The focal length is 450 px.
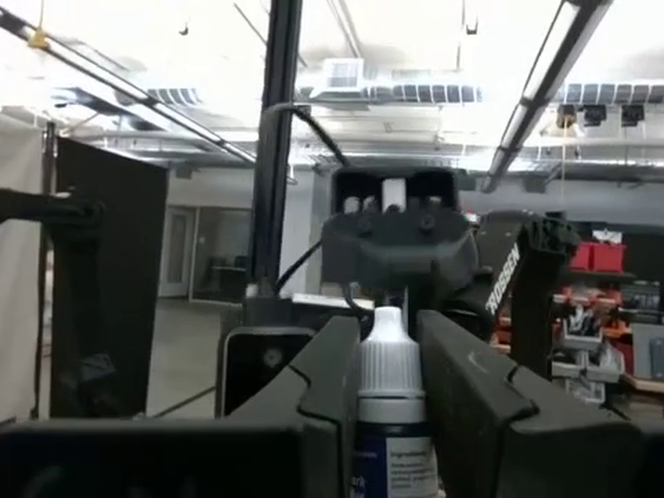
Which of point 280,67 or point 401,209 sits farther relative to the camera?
point 280,67

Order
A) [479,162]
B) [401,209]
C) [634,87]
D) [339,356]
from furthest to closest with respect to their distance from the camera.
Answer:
1. [479,162]
2. [634,87]
3. [401,209]
4. [339,356]

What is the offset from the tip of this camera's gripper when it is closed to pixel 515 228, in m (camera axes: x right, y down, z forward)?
(0.157, -0.038, 0.301)

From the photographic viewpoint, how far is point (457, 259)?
17.0 cm

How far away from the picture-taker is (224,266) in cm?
490.3

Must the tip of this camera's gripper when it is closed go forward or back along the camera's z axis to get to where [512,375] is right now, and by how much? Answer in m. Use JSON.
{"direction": "back", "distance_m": 0.038}

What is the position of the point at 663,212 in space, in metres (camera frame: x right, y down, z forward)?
(3.194, -0.354, 4.188)

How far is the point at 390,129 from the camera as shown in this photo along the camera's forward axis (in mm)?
4531

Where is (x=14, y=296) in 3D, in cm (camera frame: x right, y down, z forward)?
(-151.9, 22.9, 215.8)

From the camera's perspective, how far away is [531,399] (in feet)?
0.207

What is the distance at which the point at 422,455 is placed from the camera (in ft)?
0.281

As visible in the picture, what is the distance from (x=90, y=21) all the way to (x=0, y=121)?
1.627 m

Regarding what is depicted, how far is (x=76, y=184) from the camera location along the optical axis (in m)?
2.512

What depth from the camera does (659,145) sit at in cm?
397.5

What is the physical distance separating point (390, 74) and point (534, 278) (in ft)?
11.840

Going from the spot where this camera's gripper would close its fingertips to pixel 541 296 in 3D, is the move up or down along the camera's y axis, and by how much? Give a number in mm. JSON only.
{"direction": "down", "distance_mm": 33}

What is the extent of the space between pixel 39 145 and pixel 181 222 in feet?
8.898

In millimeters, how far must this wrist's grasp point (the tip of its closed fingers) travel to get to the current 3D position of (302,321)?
112

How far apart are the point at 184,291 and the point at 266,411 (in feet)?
16.927

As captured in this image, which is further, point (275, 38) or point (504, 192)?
point (504, 192)

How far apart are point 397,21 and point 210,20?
4.495 ft

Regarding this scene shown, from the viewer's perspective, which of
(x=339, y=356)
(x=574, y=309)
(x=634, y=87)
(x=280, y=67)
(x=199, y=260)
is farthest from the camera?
(x=199, y=260)

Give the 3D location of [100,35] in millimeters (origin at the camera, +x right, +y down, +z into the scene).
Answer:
(-1772, -1635, 3447)

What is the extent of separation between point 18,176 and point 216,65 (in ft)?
6.473

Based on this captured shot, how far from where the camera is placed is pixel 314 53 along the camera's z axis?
3768 mm

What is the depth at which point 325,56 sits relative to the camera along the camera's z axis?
379.3cm
